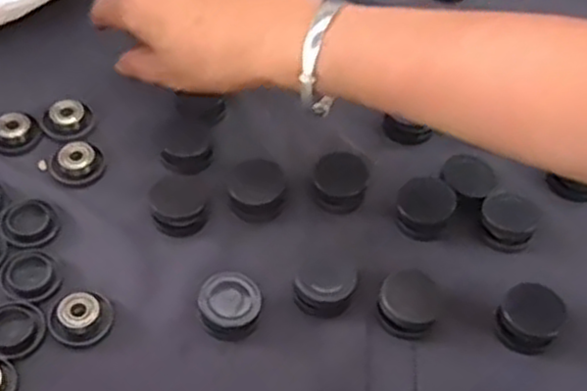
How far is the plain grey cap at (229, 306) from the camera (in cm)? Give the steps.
Opposite edges: (231, 272), (231, 340)
Actual size ≈ 3.6 cm
Size in the image = 340 - 272 = 68 px
Focal length ≈ 760 px
Depth = focal length × actual size / size in the image = 760 × 3.6 / 68 = 40.2 cm
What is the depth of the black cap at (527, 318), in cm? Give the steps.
Opposite edges: (531, 282), (531, 354)
Actual size ≈ 3.9 cm
Size in the image = 354 - 282 = 72 px
Depth = focal length × actual size / size in the image = 760 × 3.9 / 72 = 41.2 cm
